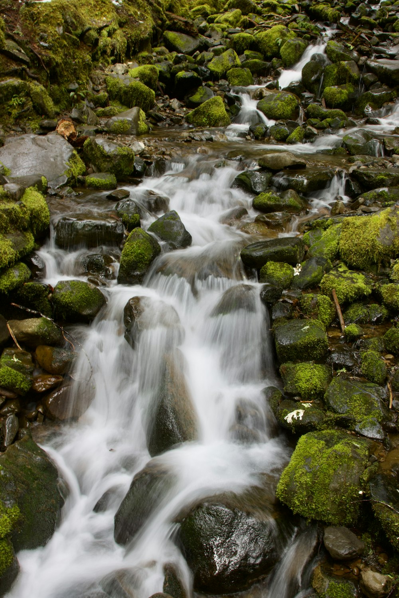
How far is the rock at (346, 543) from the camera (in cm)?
276.2
